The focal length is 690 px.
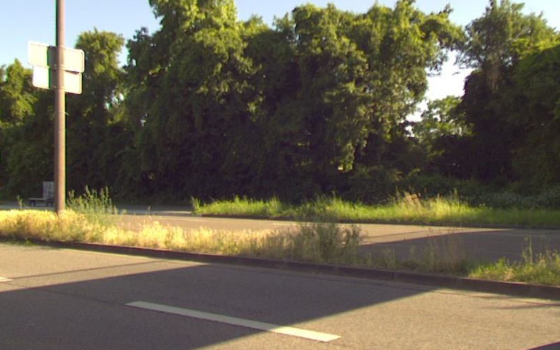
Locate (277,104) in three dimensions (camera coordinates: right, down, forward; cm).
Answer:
(-13, -360, 3623)

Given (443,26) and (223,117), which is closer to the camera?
(443,26)

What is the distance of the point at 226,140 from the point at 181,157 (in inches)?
108

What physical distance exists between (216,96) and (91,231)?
22121mm

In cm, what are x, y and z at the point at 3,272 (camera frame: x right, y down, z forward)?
(-427, 145, 1059)

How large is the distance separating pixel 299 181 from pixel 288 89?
5.97 meters

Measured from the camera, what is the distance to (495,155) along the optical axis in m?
35.5

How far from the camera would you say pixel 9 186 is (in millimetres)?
51046

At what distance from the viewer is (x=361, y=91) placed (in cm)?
3143

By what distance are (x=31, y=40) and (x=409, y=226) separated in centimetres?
1092

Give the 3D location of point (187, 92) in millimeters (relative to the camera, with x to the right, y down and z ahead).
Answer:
(-4969, -4349, 37207)

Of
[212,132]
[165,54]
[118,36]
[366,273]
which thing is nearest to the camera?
[366,273]

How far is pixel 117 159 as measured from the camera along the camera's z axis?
4482 cm

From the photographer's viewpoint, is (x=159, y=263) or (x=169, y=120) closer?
(x=159, y=263)

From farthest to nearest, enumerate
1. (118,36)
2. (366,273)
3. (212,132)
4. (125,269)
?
(118,36) → (212,132) → (125,269) → (366,273)

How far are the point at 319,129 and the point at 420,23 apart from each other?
7.30 meters

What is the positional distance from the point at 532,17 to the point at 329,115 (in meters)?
11.5

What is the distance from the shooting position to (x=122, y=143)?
45.2m

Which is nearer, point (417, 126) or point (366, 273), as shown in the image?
point (366, 273)

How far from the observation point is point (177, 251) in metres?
12.8

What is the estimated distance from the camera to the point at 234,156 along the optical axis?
37451 millimetres

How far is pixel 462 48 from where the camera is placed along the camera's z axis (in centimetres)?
3562

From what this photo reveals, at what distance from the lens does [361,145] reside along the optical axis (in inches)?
1407
